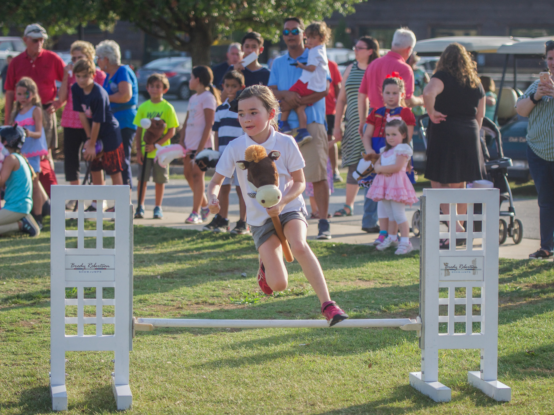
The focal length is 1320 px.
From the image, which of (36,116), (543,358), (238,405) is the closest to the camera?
(238,405)

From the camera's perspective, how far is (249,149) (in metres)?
7.51

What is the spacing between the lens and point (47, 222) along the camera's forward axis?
17258 mm

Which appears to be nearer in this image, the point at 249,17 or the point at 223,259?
the point at 223,259

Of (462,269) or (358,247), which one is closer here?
(462,269)

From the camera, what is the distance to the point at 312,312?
33.1 ft

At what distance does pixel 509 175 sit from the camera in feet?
70.4

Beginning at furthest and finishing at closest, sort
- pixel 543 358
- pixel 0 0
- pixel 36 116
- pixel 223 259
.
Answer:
1. pixel 0 0
2. pixel 36 116
3. pixel 223 259
4. pixel 543 358

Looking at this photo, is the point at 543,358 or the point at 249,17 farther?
the point at 249,17

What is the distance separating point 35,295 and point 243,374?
12.4ft

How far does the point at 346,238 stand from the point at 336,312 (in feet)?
25.5

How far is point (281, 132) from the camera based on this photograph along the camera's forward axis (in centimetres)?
1466

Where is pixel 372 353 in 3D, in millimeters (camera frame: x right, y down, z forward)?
(600, 917, 8319)

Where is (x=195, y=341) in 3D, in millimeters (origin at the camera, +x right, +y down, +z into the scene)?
(-542, 896, 8853)

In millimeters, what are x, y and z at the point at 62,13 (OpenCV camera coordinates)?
(-4547, -4112, 28074)

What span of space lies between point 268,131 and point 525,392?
2423 millimetres

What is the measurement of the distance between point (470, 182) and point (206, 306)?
13.6ft

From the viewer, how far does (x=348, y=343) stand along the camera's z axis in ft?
28.6

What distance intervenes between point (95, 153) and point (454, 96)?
5.28 m

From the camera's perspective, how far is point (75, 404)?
6843 mm

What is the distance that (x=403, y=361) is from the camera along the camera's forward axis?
807 cm

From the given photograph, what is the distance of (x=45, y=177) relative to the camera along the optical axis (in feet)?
56.8

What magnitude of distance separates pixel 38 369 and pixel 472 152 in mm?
6496
